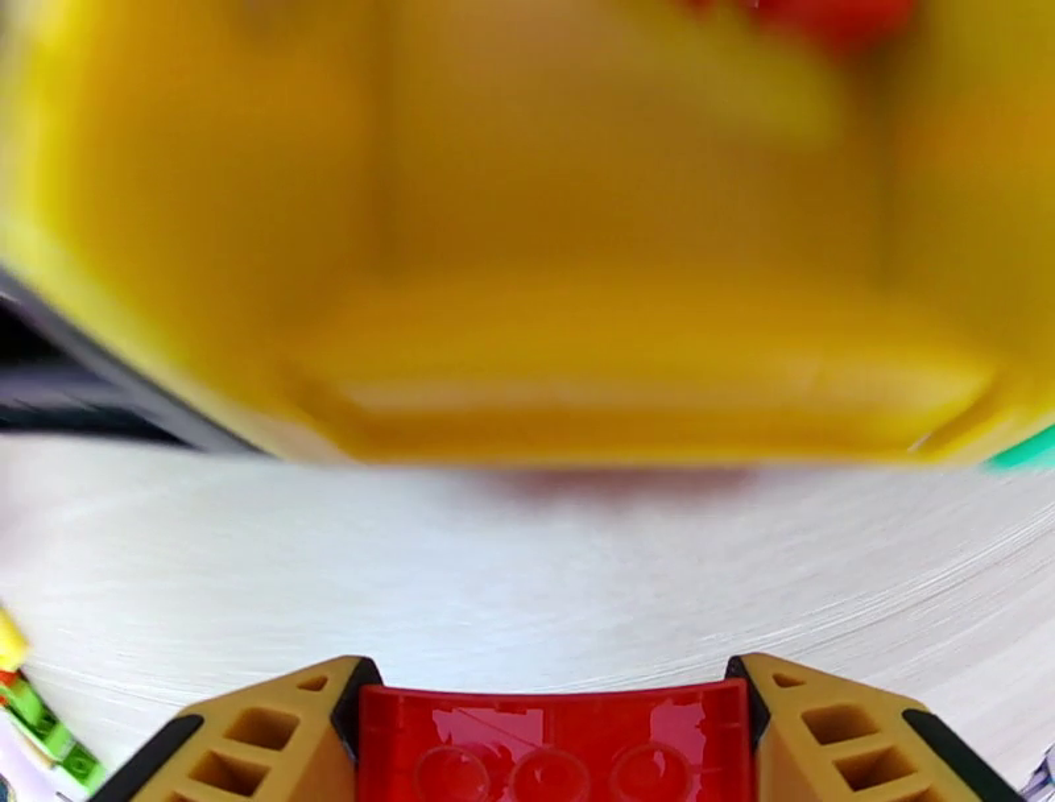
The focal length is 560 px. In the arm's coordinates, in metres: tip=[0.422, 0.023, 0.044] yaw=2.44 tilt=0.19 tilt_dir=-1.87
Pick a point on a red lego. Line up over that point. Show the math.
Red lego: at (671, 744)
Spot straight below the gripper: (565, 580)
Offset right in the picture ≈ 0.017 m
Offset up in the picture ≈ 0.013 m (measured parallel to the ground, though from here the point appears below the landing spot)
Picture right, in the arm's axes = (cos(yaw), sin(yaw)) = (cos(2.44), sin(2.44)) = (-0.764, 0.645)
Picture up, in the arm's axes = (-sin(yaw), cos(yaw)) = (-0.645, -0.764)
Move = offset right * picture right + offset up * picture up = 0.017 * (-0.764, 0.645) + 0.013 * (-0.645, -0.764) = (-0.021, 0.001) m
Target = tip + move = (0.422, 0.023) + (-0.021, 0.001) = (0.401, 0.024) m
Length of the move = sqrt((-0.021)^2 + 0.001^2) = 0.021 m
Already lined up (within 0.02 m)? 0.021 >= 0.02, so no
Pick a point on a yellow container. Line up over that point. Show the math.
Yellow container: at (511, 232)
Spot straight below the gripper: (565, 580)
Offset right in the picture ≈ -0.010 m
Offset up in the picture ≈ 0.077 m
Picture right, in the arm's axes = (cos(yaw), sin(yaw)) = (cos(2.44), sin(2.44)) = (-0.764, 0.645)
Picture up, in the arm's axes = (-sin(yaw), cos(yaw)) = (-0.645, -0.764)
Move = offset right * picture right + offset up * picture up = -0.010 * (-0.764, 0.645) + 0.077 * (-0.645, -0.764) = (-0.042, -0.065) m
Target = tip + move = (0.422, 0.023) + (-0.042, -0.065) = (0.380, -0.042) m
Length of the move = sqrt((-0.042)^2 + (-0.065)^2) = 0.077 m
Already lined up (within 0.02 m)? 0.077 >= 0.02, so no
